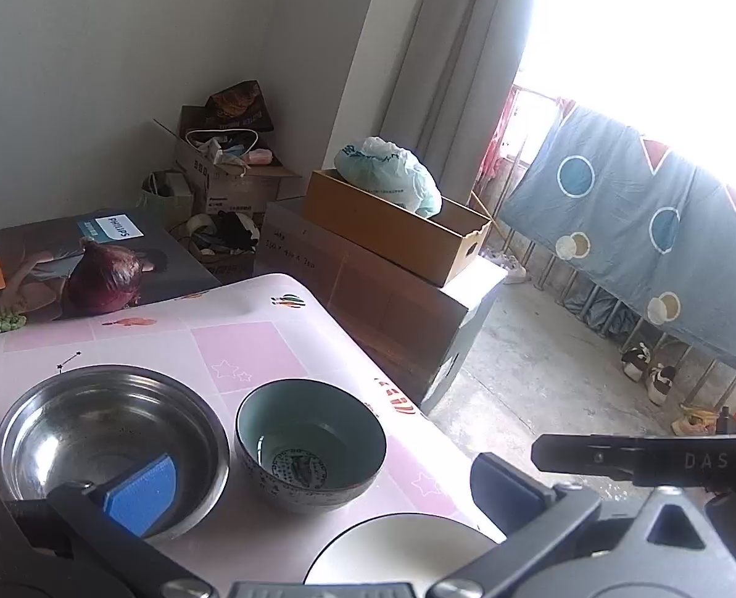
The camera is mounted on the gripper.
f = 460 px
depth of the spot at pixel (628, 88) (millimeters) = 1902
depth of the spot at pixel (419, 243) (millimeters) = 972
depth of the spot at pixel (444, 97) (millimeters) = 1437
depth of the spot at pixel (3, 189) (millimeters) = 1295
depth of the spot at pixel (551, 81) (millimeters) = 2224
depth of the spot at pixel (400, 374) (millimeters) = 1064
